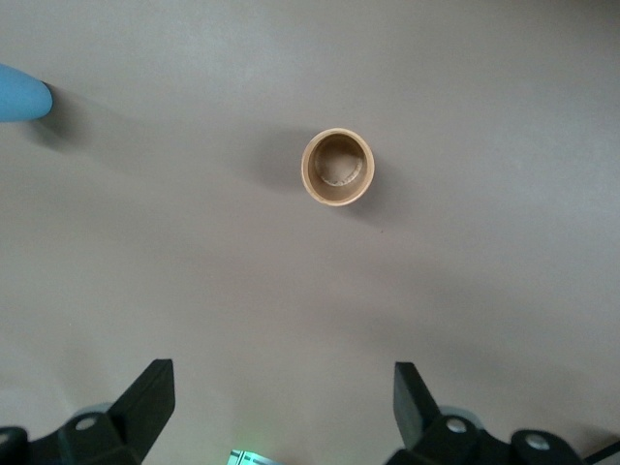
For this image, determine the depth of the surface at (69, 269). 0.61 metres
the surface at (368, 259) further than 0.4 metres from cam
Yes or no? yes
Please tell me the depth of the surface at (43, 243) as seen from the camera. 0.60 metres
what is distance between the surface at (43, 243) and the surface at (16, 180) 0.10 metres
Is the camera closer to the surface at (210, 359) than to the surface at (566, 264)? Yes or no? no
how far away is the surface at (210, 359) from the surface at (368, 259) 0.31 metres
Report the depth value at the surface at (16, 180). 0.58 metres
